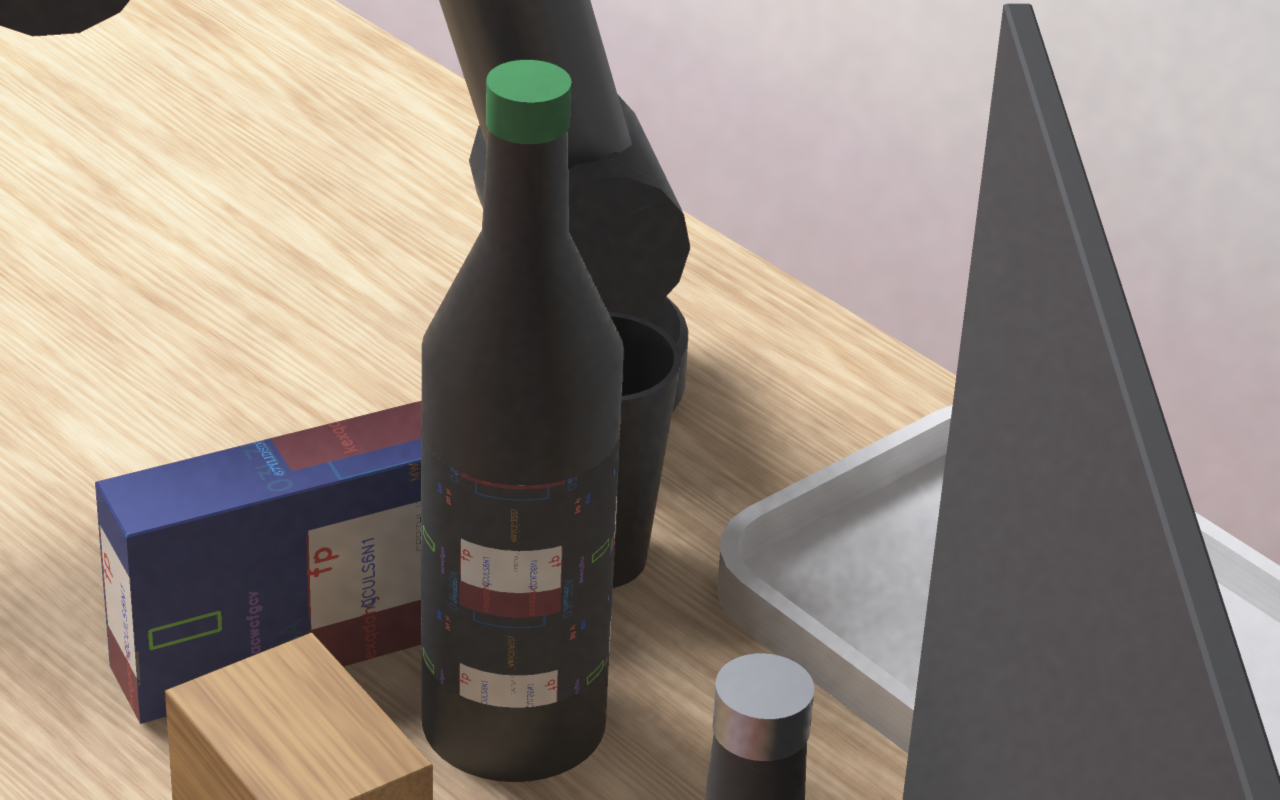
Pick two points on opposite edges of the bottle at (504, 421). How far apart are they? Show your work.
Physical size ≈ 7.4 cm
Opposite edges: (421, 421), (619, 421)
Size in the image = 619 - 421 = 198 px
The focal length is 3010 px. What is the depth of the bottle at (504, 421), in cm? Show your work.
Distance = focal length × physical size / size in the image = 3010 × 7.4 / 198 = 112.5 cm
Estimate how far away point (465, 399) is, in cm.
110.4
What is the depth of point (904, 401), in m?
1.43
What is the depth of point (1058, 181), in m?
0.76
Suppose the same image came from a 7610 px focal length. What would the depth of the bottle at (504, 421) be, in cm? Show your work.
Distance = focal length × physical size / size in the image = 7610 × 7.4 / 198 = 284.4 cm
